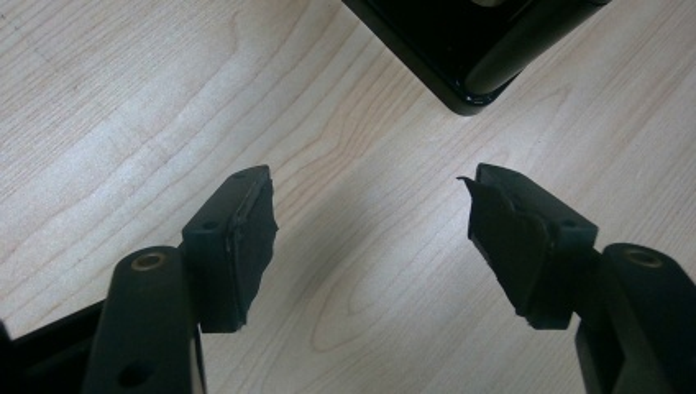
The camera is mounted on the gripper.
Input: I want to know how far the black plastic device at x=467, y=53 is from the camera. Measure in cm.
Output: 15.8
